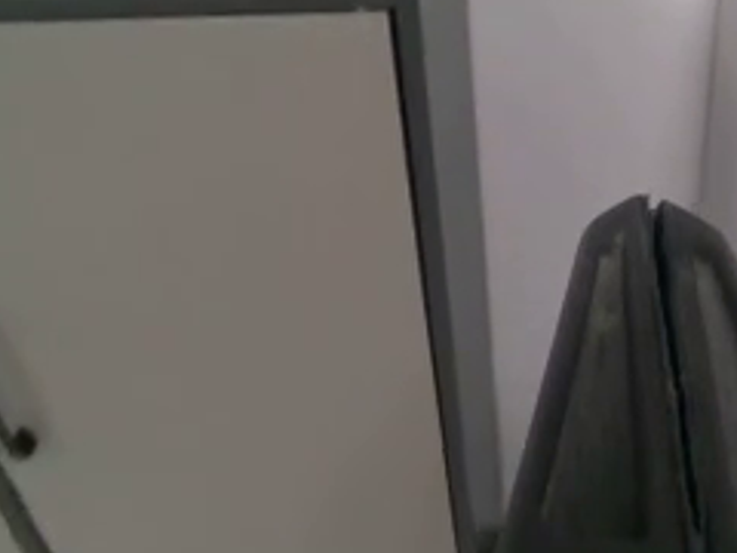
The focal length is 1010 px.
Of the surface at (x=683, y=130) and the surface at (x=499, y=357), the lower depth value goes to the surface at (x=683, y=130).
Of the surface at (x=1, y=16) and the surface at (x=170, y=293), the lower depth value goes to the surface at (x=1, y=16).
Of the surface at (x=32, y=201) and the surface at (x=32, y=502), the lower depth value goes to the surface at (x=32, y=201).
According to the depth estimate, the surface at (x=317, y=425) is 52 centimeters from the camera.
